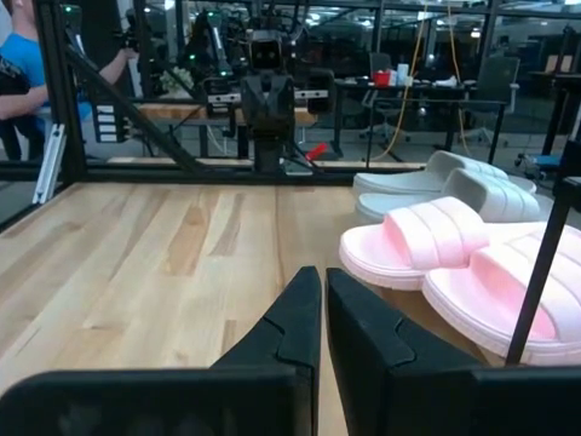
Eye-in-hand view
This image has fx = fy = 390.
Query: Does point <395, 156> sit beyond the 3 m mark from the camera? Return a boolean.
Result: True
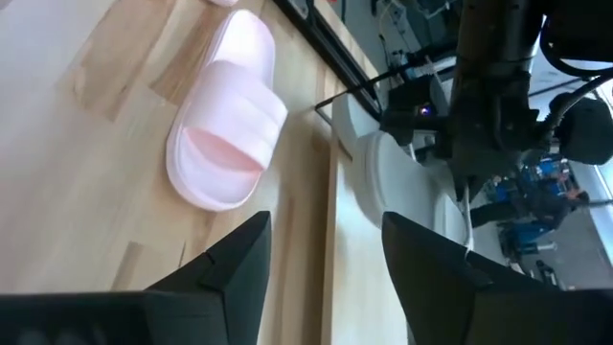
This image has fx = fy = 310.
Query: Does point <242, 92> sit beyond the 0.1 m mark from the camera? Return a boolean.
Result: True
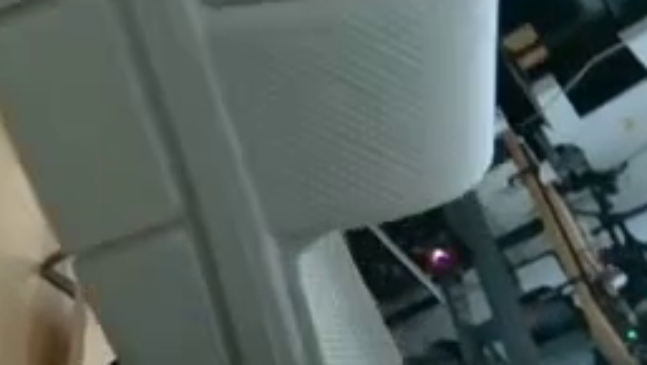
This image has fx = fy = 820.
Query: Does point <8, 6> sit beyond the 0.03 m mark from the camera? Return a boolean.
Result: True
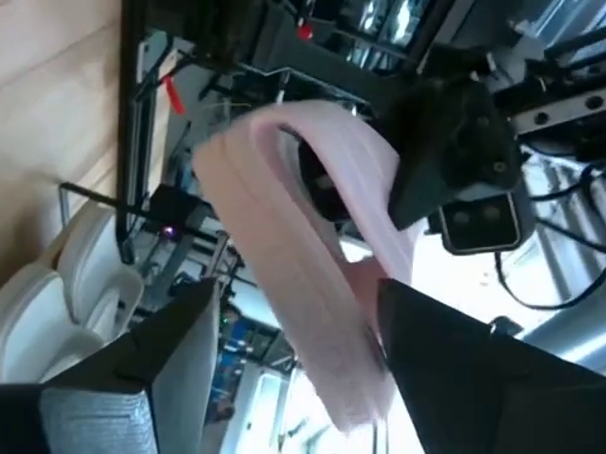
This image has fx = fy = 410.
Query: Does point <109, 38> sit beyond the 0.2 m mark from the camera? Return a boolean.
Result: True
